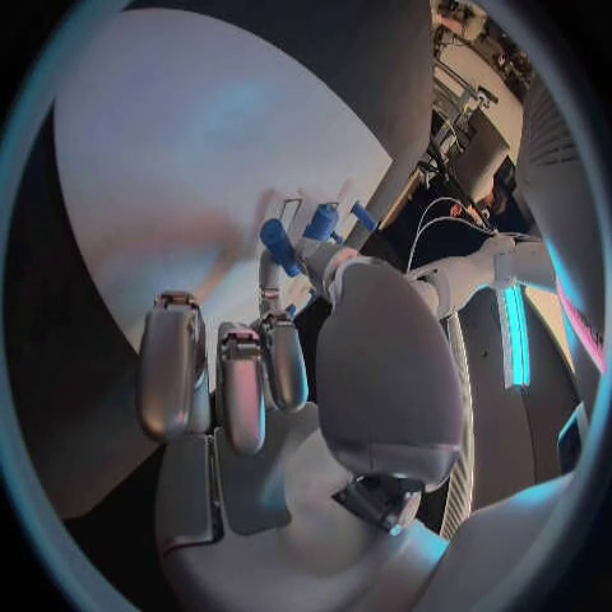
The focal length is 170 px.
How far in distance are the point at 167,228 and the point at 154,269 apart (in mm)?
21

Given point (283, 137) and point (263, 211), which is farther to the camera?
point (263, 211)

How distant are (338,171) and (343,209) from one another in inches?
3.07

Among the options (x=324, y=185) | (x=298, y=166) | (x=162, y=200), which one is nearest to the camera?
(x=162, y=200)

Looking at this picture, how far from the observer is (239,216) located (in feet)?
0.34

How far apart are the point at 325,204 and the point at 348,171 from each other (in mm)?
69

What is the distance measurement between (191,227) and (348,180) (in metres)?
0.18

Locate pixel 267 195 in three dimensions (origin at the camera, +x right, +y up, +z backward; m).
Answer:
(-0.024, 0.061, -0.109)

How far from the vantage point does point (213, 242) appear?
0.325ft

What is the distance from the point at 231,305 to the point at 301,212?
0.10 metres

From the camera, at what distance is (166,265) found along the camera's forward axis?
3.07 inches

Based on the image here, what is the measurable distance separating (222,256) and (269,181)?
2.10 inches

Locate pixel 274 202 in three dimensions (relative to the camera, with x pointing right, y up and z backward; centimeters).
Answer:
(-1.9, 6.0, -11.5)

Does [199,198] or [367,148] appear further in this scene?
[367,148]

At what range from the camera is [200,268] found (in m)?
0.10

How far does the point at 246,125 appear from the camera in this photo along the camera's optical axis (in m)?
0.06

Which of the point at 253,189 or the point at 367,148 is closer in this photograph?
the point at 253,189

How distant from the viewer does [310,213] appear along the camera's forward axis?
0.14 meters

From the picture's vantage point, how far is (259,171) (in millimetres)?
90

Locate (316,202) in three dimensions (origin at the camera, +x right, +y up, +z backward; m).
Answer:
(0.012, 0.067, -0.129)

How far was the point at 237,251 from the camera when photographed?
12.4cm

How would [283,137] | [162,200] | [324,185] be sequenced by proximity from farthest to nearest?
[324,185], [283,137], [162,200]

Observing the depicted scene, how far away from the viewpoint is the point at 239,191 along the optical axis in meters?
0.09
